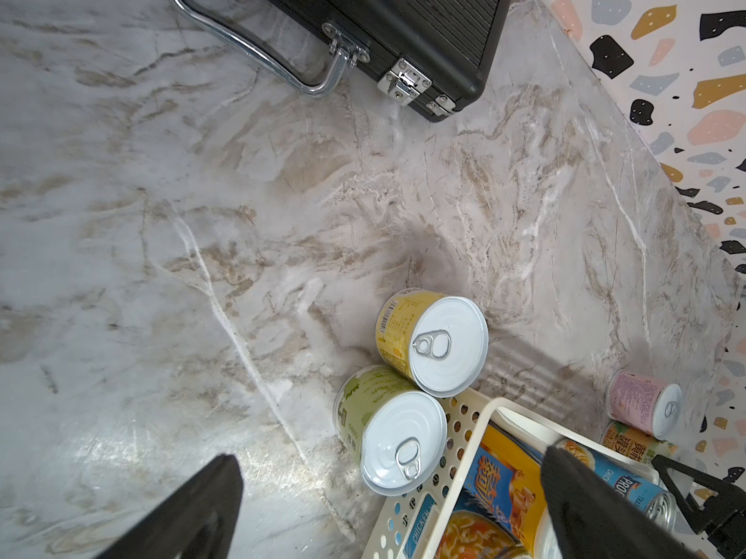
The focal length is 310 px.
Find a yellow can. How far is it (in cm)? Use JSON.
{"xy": [430, 327], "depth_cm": 23.4}
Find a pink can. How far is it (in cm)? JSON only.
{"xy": [644, 398], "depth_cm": 42.4}
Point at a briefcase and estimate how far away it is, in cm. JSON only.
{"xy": [423, 45], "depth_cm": 20.5}
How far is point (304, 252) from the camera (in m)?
0.244
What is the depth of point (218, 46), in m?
0.205
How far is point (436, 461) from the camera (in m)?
0.248
